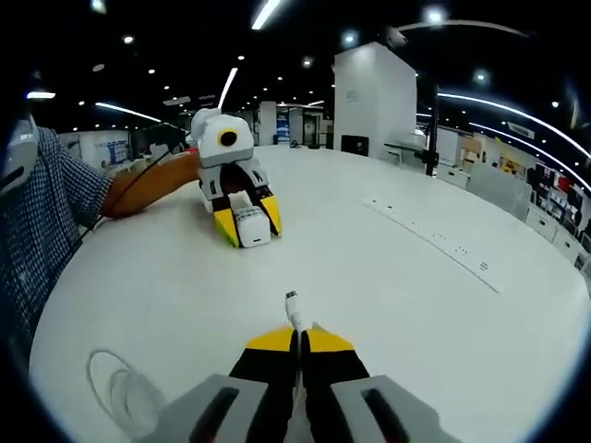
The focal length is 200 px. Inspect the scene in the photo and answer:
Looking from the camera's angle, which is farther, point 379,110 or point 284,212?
point 379,110

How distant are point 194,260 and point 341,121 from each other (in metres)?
3.206

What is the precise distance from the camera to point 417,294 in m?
0.153

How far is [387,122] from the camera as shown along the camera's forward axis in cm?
222.7

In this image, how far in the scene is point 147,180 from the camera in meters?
0.287

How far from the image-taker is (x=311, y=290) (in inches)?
6.47

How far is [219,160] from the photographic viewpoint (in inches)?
9.51

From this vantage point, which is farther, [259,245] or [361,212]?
[361,212]

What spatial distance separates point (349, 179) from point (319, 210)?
261 millimetres

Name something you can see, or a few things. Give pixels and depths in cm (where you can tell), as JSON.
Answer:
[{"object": "white round table", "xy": [387, 305], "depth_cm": 14.6}, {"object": "loose coil", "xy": [118, 392]}, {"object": "Type-C cable", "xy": [294, 310]}]

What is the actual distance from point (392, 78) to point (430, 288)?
10.256ft

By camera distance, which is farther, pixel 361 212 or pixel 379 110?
pixel 379 110

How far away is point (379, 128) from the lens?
2.234 m

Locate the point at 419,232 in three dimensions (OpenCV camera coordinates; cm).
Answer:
(18.7, -0.2, 26.0)

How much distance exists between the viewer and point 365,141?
240.8cm

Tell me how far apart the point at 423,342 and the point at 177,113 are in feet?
24.552

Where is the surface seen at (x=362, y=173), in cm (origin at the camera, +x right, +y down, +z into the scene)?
(21.7, -20.2, 61.4)

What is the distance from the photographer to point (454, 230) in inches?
10.62
